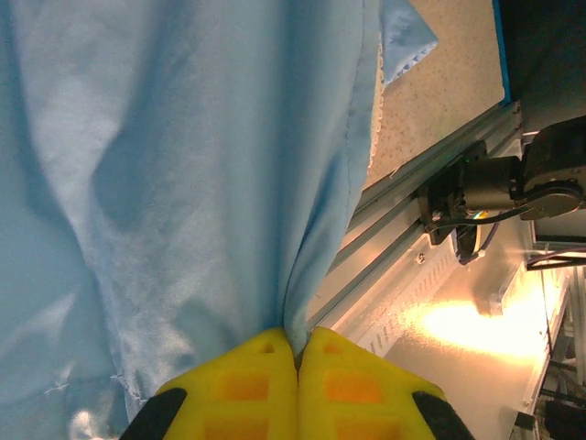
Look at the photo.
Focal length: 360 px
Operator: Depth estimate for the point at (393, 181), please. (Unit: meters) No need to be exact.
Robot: 0.34
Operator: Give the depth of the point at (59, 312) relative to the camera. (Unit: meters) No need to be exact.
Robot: 0.15
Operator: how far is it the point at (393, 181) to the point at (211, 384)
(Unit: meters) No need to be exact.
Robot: 0.31
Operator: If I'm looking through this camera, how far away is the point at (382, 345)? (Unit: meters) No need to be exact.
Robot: 0.33
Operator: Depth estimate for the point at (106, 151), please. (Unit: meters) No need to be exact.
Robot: 0.15
